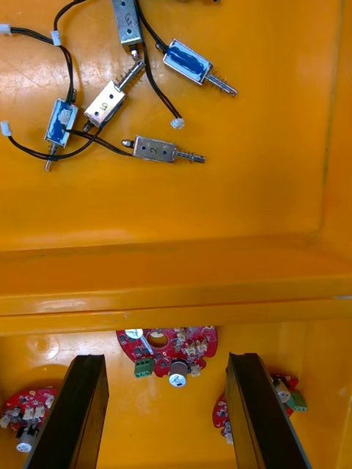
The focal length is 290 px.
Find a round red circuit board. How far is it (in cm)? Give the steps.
Pixel: (191, 346)
Edges: (127, 354), (216, 350)
Span in pixels = √((216 - 127)² + (354 - 350)²) = 89 px
True span ≈ 8.3 cm
Distance from the camera = focal length · true span / span in pixels = 290 · 8.3 / 89 = 27.0 cm
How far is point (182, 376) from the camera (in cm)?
25.2
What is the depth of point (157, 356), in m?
0.267
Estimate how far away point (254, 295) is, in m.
0.182
